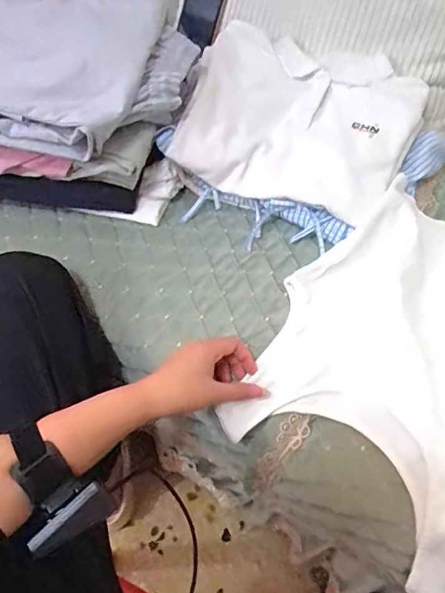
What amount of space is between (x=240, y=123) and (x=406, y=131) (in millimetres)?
234

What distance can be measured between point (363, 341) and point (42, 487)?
0.356 meters

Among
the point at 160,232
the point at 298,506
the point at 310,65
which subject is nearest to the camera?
the point at 298,506

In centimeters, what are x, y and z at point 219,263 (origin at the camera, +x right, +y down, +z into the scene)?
(-0.4, -4.2, 60.6)

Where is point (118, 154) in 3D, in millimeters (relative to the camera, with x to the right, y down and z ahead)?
(-139, -189, 624)

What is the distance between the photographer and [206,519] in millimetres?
831

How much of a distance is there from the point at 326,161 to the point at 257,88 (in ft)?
0.524

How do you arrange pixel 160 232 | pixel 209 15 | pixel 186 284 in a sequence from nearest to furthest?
pixel 186 284 < pixel 160 232 < pixel 209 15

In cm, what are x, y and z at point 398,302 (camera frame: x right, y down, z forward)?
(20.6, 0.7, 54.7)

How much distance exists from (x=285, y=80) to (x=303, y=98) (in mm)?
40

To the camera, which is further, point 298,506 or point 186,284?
point 186,284

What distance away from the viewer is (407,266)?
0.572 m

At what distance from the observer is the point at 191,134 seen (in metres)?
0.639

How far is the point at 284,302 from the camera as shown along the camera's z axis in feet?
1.868

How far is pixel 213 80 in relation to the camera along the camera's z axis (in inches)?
26.98

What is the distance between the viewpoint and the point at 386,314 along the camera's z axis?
1.770 feet

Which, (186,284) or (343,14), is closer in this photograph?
(186,284)

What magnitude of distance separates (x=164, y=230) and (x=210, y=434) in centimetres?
28.0

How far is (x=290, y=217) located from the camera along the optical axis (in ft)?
2.099

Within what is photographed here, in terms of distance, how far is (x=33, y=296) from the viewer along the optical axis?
21.01 inches

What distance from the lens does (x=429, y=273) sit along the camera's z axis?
57.1 centimetres

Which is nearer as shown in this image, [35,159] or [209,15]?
[35,159]

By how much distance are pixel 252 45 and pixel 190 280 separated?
0.397 metres
